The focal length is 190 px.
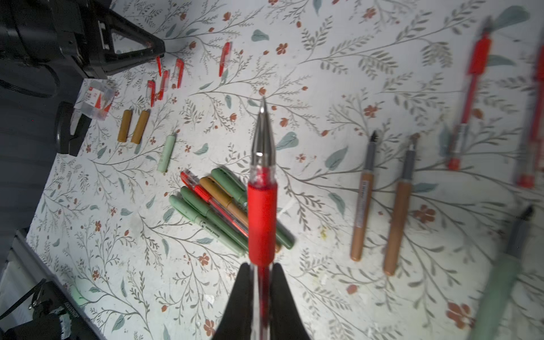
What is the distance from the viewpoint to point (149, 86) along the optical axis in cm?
35.2

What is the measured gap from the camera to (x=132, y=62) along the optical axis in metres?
0.246

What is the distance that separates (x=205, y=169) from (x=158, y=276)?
16.2 cm

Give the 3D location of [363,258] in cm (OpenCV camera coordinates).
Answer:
(9.8, 8.3, 18.6)

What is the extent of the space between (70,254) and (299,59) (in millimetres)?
527

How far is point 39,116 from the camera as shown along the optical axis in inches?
18.06

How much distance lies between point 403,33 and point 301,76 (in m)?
0.113

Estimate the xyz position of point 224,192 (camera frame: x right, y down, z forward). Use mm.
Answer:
(-51, 32, 250)

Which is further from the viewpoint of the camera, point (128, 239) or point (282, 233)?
point (128, 239)

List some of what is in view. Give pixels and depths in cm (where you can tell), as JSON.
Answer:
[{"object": "pale-green cap", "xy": [166, 153], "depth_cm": 30.2}, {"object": "red-grip pen", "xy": [262, 223]}, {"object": "uncapped brown pens", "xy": [398, 218], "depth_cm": 17.3}]

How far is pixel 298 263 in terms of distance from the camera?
20.8 cm

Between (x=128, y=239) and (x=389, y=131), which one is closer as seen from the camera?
(x=389, y=131)

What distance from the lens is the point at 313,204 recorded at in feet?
0.696

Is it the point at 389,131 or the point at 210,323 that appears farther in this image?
the point at 210,323

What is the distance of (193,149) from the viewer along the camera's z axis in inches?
11.58

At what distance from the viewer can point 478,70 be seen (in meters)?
0.171

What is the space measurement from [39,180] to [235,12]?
618mm

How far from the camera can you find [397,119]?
195 mm
